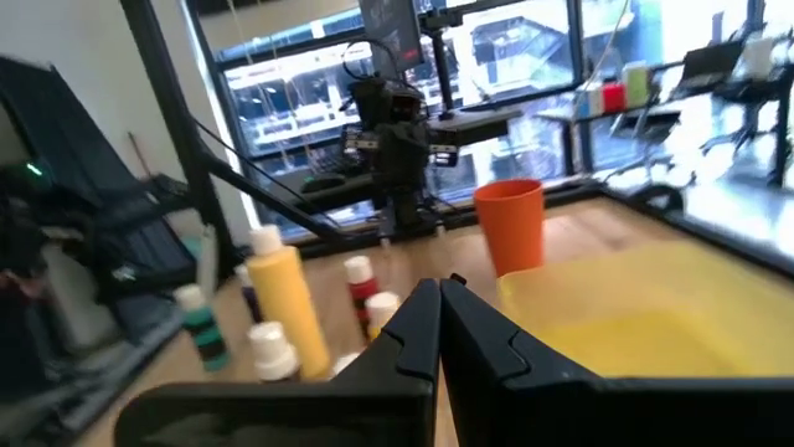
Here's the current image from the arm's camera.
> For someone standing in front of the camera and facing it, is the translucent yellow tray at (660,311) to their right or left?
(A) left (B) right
(A)
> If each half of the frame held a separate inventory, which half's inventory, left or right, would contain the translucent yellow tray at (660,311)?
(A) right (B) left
(A)
